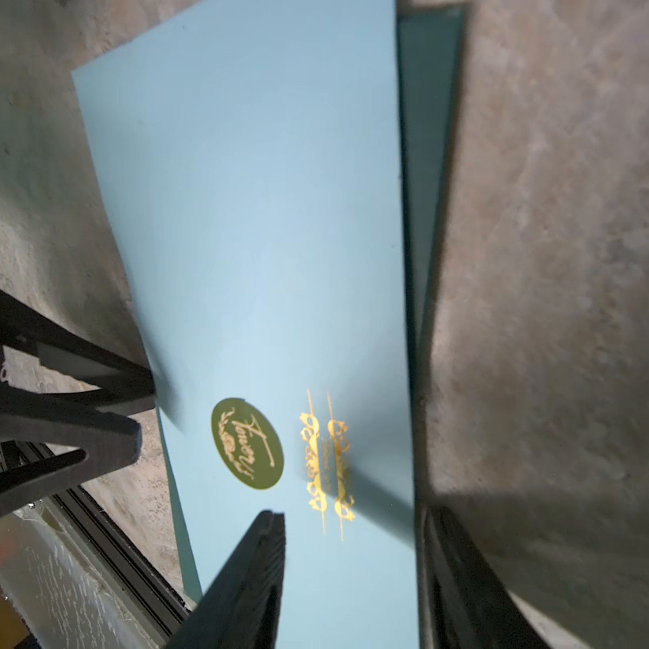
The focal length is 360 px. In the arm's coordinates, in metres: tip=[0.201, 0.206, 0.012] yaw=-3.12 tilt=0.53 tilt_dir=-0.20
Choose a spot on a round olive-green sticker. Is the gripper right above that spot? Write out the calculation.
Round olive-green sticker: pixel (242, 429)
Spot straight below the gripper: (369, 497)
Offset right in the picture ~ -0.049 m
Offset up in the picture ~ 0.004 m
Picture right, in the arm's axes = (cos(yaw), sin(yaw)) = (cos(-3.12), sin(-3.12)) = (-1.000, -0.022)
Picture up, in the arm's axes = (-sin(yaw), cos(yaw)) = (0.022, -1.000)
Move = offset right * picture right + offset up * picture up = -0.049 * (-1.000, -0.022) + 0.004 * (0.022, -1.000) = (0.049, -0.003) m
Target = tip + move = (0.201, 0.206) + (0.049, -0.003) = (0.250, 0.203) m
Distance to move = sqrt(0.049**2 + (-0.003)**2) = 0.049 m
Lined up (within 0.02 m)? 0.049 >= 0.02, so no
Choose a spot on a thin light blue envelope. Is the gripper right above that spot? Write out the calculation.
Thin light blue envelope: pixel (242, 109)
Spot straight below the gripper: (369, 497)
Offset right in the picture ~ -0.037 m
Offset up in the picture ~ 0.095 m
Picture right, in the arm's axes = (cos(yaw), sin(yaw)) = (cos(-3.12), sin(-3.12)) = (-1.000, -0.022)
Picture up, in the arm's axes = (-sin(yaw), cos(yaw)) = (0.022, -1.000)
Move = offset right * picture right + offset up * picture up = -0.037 * (-1.000, -0.022) + 0.095 * (0.022, -1.000) = (0.039, -0.094) m
Target = tip + move = (0.201, 0.206) + (0.039, -0.094) = (0.240, 0.112) m
Distance to move = sqrt(0.039**2 + (-0.094)**2) = 0.102 m
Lined up (within 0.02 m)? 0.102 >= 0.02, so no
